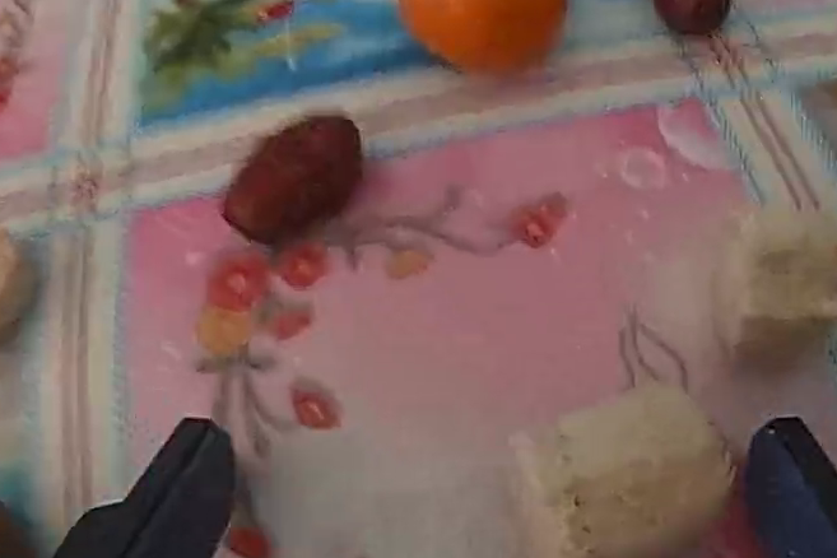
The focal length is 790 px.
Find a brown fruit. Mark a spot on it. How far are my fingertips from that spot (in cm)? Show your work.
Where the fingertips would meet: pixel (485, 431), depth ~ 13.1 cm
Brown fruit: pixel (301, 176), depth ~ 13.9 cm
Forward = object depth - fingertip depth = 13.9 - 13.1 = 0.8 cm
Right of the fingertips ~ -3.3 cm
Down from the fingertips ~ -4.4 cm
Distance = sqrt(forward**2 + right**2 + down**2) = sqrt(0.8**2 + (-3.3)**2 + (-4.4)**2) = 5.6 cm
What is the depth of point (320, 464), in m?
0.122
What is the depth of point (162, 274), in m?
0.142
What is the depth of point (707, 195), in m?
0.150
